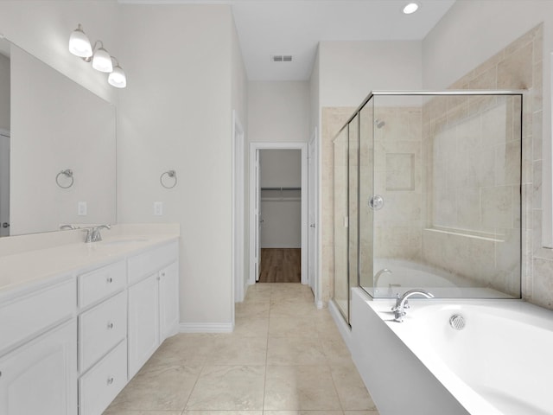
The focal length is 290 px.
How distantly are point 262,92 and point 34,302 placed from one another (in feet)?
12.4

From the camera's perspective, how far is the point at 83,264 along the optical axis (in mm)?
1287

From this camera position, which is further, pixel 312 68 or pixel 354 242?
pixel 312 68

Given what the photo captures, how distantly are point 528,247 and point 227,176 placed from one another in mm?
2184

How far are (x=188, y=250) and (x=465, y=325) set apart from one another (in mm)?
2103

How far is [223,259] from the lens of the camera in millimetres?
2617

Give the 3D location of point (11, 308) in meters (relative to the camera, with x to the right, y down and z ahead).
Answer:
(-0.85, 0.32, 0.93)

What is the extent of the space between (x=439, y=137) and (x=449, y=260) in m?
0.90

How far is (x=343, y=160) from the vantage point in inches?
112

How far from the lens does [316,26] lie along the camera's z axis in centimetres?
300

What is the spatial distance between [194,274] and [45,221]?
1.20 m

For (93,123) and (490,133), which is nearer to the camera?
(490,133)

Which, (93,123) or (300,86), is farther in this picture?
(300,86)

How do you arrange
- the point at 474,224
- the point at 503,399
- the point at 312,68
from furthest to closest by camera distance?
the point at 312,68
the point at 474,224
the point at 503,399

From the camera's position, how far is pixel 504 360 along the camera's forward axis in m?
1.44

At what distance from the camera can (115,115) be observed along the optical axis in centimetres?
258

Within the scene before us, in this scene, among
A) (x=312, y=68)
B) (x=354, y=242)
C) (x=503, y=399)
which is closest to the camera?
(x=503, y=399)

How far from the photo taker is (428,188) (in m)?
2.16

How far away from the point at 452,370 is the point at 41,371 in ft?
5.95

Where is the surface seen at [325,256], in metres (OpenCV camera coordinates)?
(0.55, 0.55, 3.27)

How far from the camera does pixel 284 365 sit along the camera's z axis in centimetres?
208

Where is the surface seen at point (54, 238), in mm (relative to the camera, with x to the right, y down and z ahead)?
(-1405, 194, 1844)

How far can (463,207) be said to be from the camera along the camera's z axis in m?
2.04
